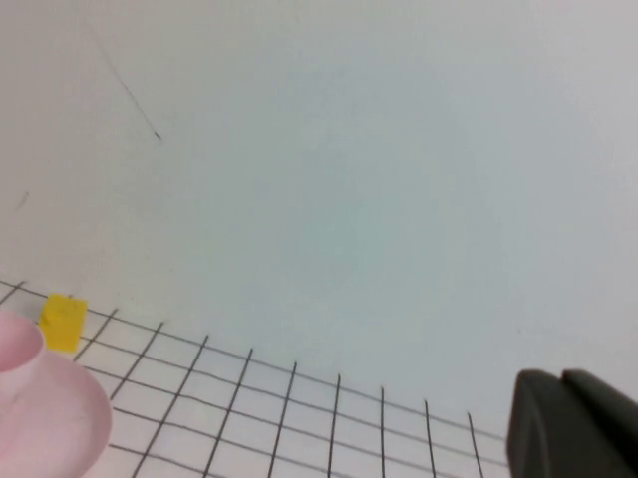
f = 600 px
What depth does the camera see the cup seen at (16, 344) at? 476 millimeters
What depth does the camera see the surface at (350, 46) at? 529 millimeters
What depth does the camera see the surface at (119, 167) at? 585 millimeters
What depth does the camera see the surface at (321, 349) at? 656 millimeters
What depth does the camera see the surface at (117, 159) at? 582 millimeters
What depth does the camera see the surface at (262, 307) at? 639 millimeters
